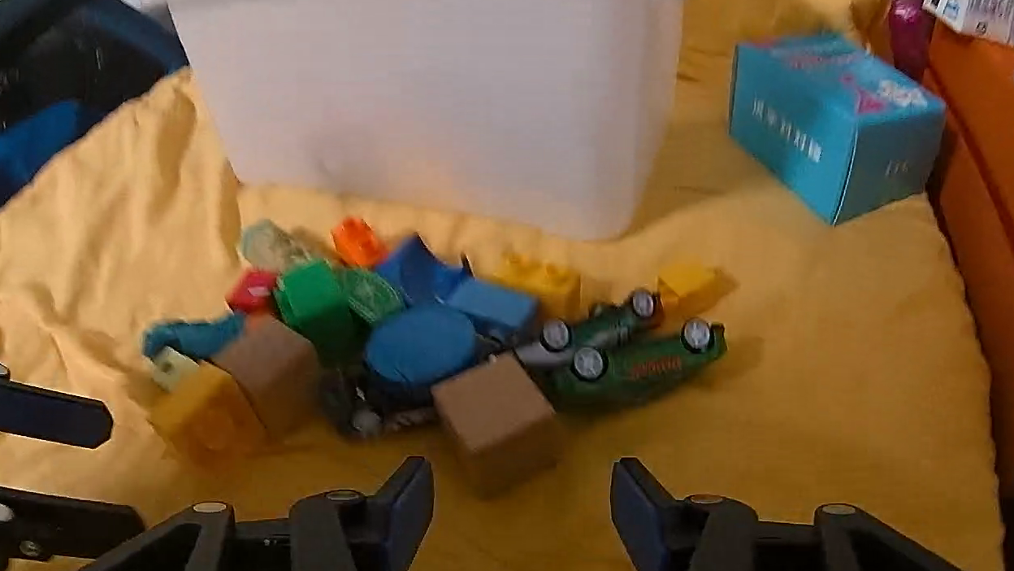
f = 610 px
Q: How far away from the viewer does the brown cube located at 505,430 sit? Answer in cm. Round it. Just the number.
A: 16
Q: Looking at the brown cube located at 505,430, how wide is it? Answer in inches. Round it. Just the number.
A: 1
